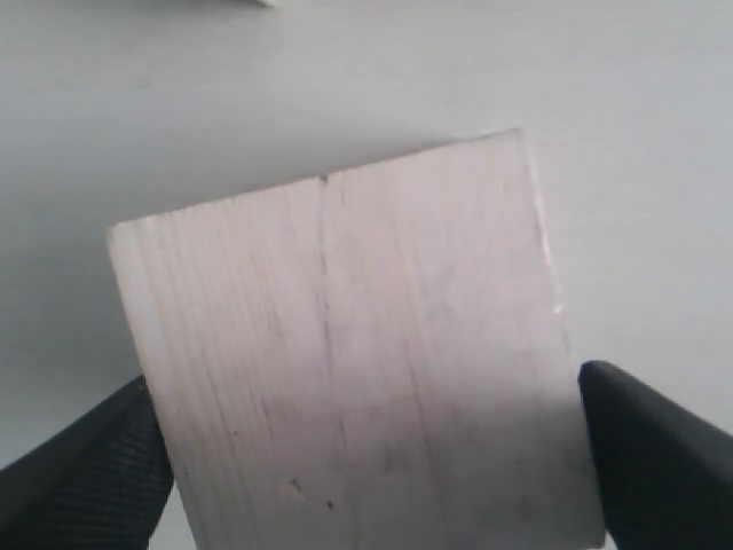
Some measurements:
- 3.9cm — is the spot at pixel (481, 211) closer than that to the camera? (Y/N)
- N
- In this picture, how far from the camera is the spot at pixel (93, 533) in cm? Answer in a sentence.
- It's roughly 8.8cm from the lens.
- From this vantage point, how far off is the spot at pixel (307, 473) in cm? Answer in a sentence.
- That's 10.0cm.
